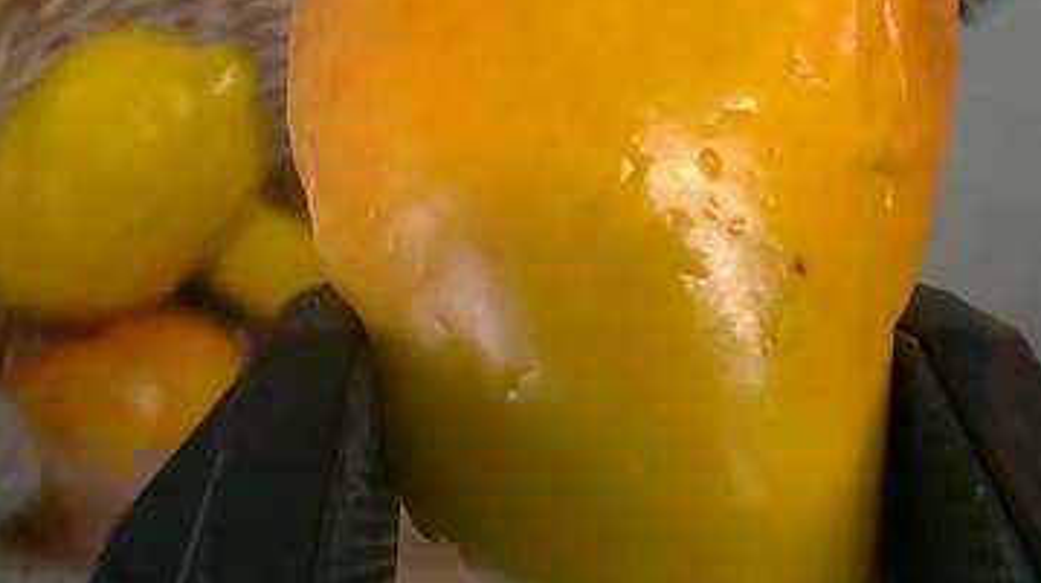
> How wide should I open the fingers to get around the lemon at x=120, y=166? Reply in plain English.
Something like 5.5cm.
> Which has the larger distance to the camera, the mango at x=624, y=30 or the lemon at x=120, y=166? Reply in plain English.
The lemon is deeper.
